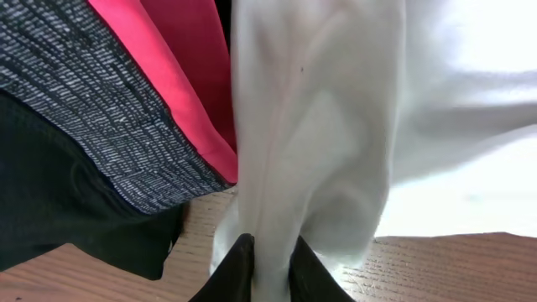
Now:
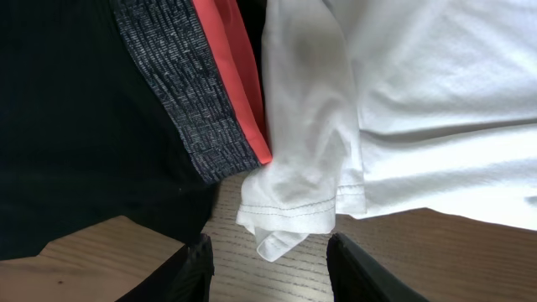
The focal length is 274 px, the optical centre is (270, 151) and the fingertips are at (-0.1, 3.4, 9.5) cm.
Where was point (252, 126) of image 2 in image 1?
[205, 132]
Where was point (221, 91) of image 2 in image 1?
[130, 74]
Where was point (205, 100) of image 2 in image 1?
[107, 92]
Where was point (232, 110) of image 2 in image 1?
[162, 107]
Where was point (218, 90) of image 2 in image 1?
[124, 72]
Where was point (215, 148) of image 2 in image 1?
[147, 169]
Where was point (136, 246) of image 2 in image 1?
[96, 262]
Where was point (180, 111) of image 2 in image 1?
[68, 114]
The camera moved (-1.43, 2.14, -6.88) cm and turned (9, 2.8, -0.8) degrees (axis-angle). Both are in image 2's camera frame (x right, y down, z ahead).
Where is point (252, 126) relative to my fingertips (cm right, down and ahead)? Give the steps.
In image 1: (205, 132)
Lens distortion: small
Without the rotation = (205, 132) rotated by (-9, -2.8, 0.8) degrees = (191, 174)
Shift in x = 191 - 252 = -61 px
Pixels from centre = 191 - 270 = -79 px
Depth = (focal length × move right - pixels from centre × move ahead) / shift = (274 × (-1.43) - (-79) × (-6.88)) / (-61) = (-391.82 - 543.52) / (-61) = -935.34 / (-61) = 15.3 cm
Right of the camera = (x - centre x) × depth / focal length = (252 - 270) × 15.3 / 274 = -1.0 cm
Down from the camera = (y - centre y) × depth / focal length = (126 - 151) × 15.3 / 274 = -1.4 cm
From the fingertips = (right, down, depth) - fingertips = (-1.0, -1.4, 15.3) - (-0.1, 3.4, 9.5) = (-0.9, -4.8, 5.8) cm
Is that point where the fingertips would close? no
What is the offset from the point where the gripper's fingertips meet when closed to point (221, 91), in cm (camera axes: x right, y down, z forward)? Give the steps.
In image 1: (130, 74)
Lens distortion: small
Without the rotation = (130, 74) rotated by (-9, -2.8, 0.8) degrees = (118, 115)
Shift in x = 118 - 221 = -103 px
Pixels from centre = 118 - 270 = -152 px
Depth = (focal length × move right - pixels from centre × move ahead) / shift = (274 × (-1.43) - (-152) × (-6.88)) / (-103) = (-391.82 - 1045.76) / (-103) = -1437.58 / (-103) = 14.0 cm
Right of the camera = (x - centre x) × depth / focal length = (221 - 270) × 14.0 / 274 = -2.5 cm
Down from the camera = (y - centre y) × depth / focal length = (91 - 151) × 14.0 / 274 = -3.1 cm
From the fingertips = (right, down, depth) - fingertips = (-2.5, -3.1, 14.0) - (-0.1, 3.4, 9.5) = (-2.4, -6.5, 4.5) cm
Is that point where the fingertips would close? no
